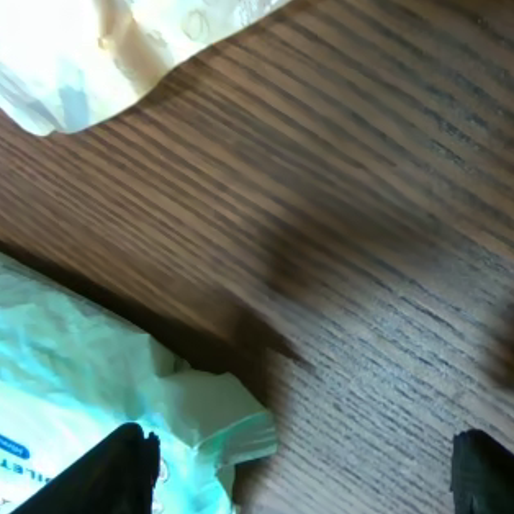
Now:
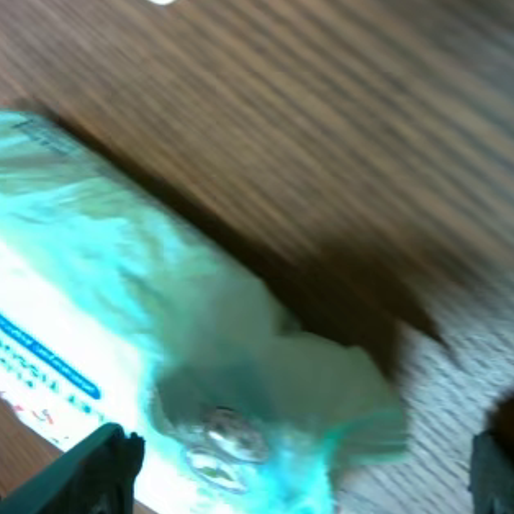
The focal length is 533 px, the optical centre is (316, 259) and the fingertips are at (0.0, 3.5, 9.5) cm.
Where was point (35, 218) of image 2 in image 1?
out of view
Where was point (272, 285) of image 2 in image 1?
[158, 337]
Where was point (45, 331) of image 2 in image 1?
out of view
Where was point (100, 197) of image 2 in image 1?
[9, 289]
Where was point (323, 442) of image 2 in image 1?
[212, 452]
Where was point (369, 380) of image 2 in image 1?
[238, 395]
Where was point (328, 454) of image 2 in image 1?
[216, 461]
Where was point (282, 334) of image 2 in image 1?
[170, 374]
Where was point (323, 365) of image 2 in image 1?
[202, 392]
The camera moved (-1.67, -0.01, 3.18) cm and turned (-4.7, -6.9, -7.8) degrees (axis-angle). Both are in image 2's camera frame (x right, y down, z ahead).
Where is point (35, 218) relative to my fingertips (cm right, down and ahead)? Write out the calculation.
Same point in image 1: out of view, so can't triangulate
Estimated depth ≈ 10.1 cm
Right of the camera = (x - centre x) * depth / focal length = (35 - 316) * 10.1 / 533 = -5.3 cm
Down from the camera = (y - centre y) * depth / focal length = (218 - 259) * 10.1 / 533 = -0.8 cm
Offset = (right, down, depth) - fingertips = (-5.3, -0.8, 10.1) - (0.0, 3.5, 9.5) = (-5.3, -4.3, 0.6) cm
Between the fingers? no
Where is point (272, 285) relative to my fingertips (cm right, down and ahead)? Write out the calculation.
Same point in image 1: (158, 337)
Lens distortion: small
Corrected for the turn = (158, 337) rotated by (4.7, 6.9, 7.8) degrees = (221, 274)
Disparity in x = 221 - 272 = -51 px
Pixels from centre = 221 - 316 = -95 px
Depth = (focal length * move right - pixels from centre * move ahead) / disparity = (533 * (-1.67) - (-95) * 3.18) / (-51) = (-890.11 - (-302.1)) / (-51) = -588.01 / (-51) = 11.5 cm
Right of the camera = (x - centre x) * depth / focal length = (272 - 316) * 11.5 / 533 = -0.9 cm
Down from the camera = (y - centre y) * depth / focal length = (285 - 259) * 11.5 / 533 = 0.6 cm
Offset = (right, down, depth) - fingertips = (-0.9, 0.6, 11.5) - (0.0, 3.5, 9.5) = (-0.9, -2.9, 2.0) cm
Between the fingers? no
